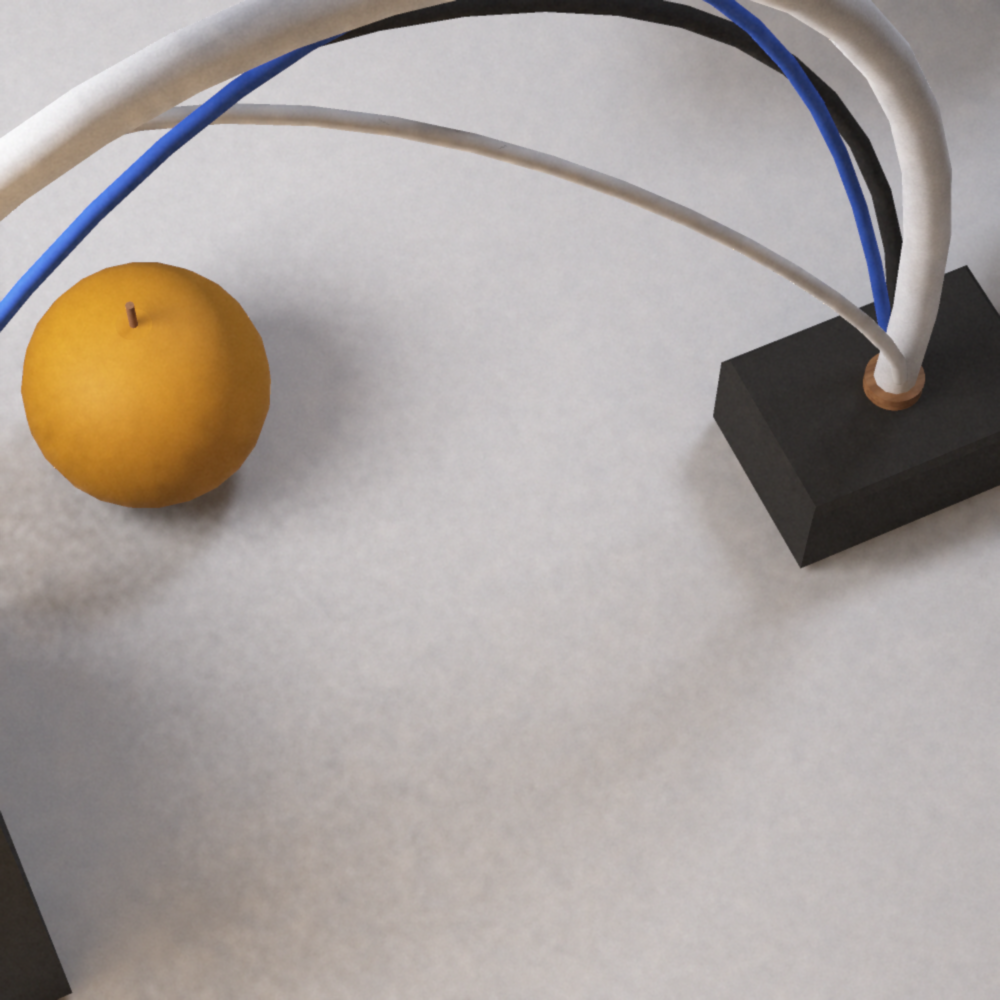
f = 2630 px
How far is the point at (207, 440) from where the picture was taken? Answer: 29.8 in
Relative to the camera, is the point at (27, 126) farther off than the point at (106, 663)? True or false? Answer: false
At what distance from the camera does the point at (234, 789) appear? Answer: 29.9 in
Where along the depth axis is the point at (933, 333), counting from the camera? Answer: 31.2 in
Please tell me the depth of the point at (794, 114) as seen from the camera. Answer: 34.4 in
How far from the camera would you say the point at (255, 364) is? Answer: 30.3 in
How far does the point at (255, 364) sit from the point at (106, 663)? Answer: 3.9 in
